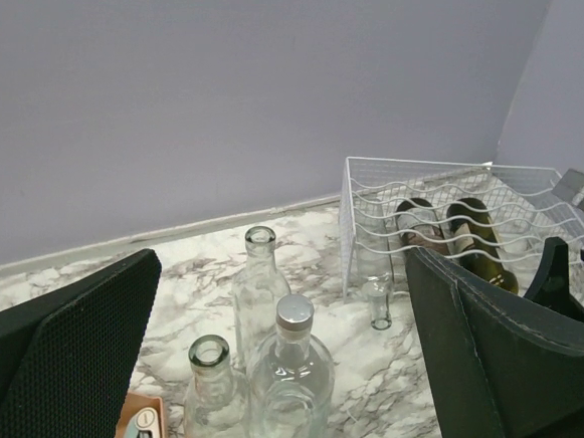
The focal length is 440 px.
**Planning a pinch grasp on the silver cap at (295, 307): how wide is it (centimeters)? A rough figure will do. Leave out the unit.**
3

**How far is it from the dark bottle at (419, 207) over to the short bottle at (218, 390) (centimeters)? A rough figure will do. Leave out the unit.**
52

